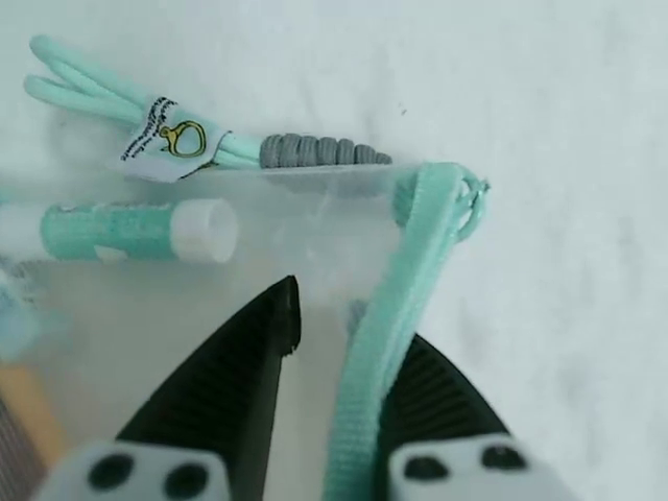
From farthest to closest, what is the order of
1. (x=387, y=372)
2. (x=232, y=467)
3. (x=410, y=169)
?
1. (x=410, y=169)
2. (x=387, y=372)
3. (x=232, y=467)

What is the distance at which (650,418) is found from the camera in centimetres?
14.2

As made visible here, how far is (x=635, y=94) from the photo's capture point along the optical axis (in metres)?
0.142

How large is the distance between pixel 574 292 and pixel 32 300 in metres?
0.172

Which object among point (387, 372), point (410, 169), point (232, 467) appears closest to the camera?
point (232, 467)

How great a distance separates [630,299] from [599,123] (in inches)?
2.12

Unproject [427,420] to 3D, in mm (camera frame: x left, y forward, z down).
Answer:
(-16, 91, 33)

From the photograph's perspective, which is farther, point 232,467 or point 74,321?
point 74,321

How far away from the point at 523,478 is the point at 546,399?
79mm

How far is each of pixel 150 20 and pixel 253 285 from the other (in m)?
0.097

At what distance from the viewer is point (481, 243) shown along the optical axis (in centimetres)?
14.7

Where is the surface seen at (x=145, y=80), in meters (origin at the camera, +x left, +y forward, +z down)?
(0.067, 0.161, -0.058)

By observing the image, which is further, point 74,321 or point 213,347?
point 74,321

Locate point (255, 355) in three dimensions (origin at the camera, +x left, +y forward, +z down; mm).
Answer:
(21, 108, 24)

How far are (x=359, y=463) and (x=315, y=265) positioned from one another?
0.065 m

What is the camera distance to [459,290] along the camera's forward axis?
14.8 cm

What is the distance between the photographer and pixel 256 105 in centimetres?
15.6

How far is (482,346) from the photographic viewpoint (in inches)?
5.80

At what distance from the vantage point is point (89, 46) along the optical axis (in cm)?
16.3

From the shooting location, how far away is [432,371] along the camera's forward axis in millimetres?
106

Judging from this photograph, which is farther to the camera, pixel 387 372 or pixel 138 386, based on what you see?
pixel 138 386

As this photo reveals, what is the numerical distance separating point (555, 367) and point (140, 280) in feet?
0.449

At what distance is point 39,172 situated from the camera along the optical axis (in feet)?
0.546
